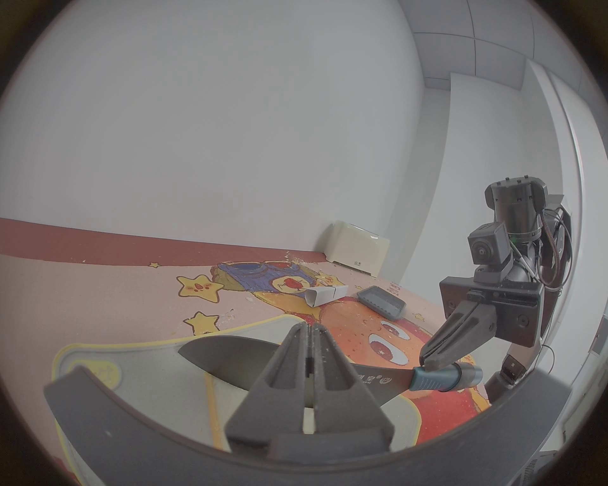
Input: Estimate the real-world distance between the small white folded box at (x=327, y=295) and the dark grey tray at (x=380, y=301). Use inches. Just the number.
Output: 6.3
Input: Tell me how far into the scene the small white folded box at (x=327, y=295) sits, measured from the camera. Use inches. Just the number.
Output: 10.8
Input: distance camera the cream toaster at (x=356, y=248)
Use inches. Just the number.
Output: 23.5
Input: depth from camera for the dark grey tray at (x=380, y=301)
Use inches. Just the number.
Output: 13.8
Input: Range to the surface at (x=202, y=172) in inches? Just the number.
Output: 10.8
